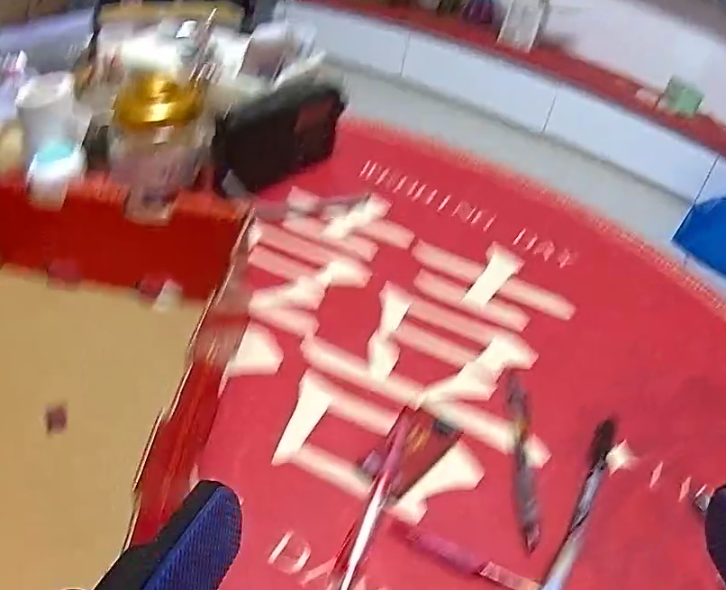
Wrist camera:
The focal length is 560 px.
Query: Please tell me the depth of pixel <611, 102> as seen from the camera. Answer in centimeters. Tell me briefly.
Result: Depth: 151.0 centimetres.
Query: Please tell me the depth of pixel <497, 515> as seen from the camera. Answer in centimeters. Tell me briefly.
Result: Depth: 30.7 centimetres.
Query: Please tell me the depth of the open red cardboard box @ <0, 390> as seen from the camera. Answer in centimeters. Tell me briefly.
Result: Depth: 32.4 centimetres.
Query: Please tell me the depth of pixel <386, 246> as seen from the camera. Answer in centimeters. Tell me briefly.
Result: Depth: 49.9 centimetres.
Query: Please tell me the depth of pixel <287, 229> as seen from the camera. Answer in centimeters. Tell me briefly.
Result: Depth: 50.0 centimetres.
Query: Please tell me the depth of pixel <677, 522> as seen from the camera. Answer in centimeters. Tell me briefly.
Result: Depth: 30.6 centimetres.
Query: Find the real distance, not the image one, between pixel <611, 102> and the open red cardboard box @ <0, 390>. Answer in centimeters. Tell me briefly.
Result: Just about 168.8 centimetres.
